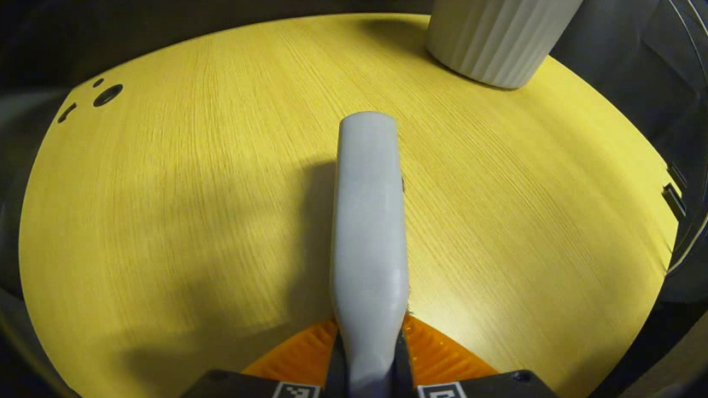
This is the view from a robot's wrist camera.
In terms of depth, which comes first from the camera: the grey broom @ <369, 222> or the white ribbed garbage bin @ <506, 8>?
Going with the grey broom.
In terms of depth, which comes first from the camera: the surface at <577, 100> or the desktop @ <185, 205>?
Going with the desktop @ <185, 205>.
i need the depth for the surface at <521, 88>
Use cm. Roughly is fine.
Maybe 31 centimetres.
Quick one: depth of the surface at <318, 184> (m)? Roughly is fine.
About 0.20 metres.
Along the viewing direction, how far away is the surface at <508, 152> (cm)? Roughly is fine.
Its depth is about 24 centimetres.
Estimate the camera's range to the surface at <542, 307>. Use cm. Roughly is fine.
It's 16 centimetres away.
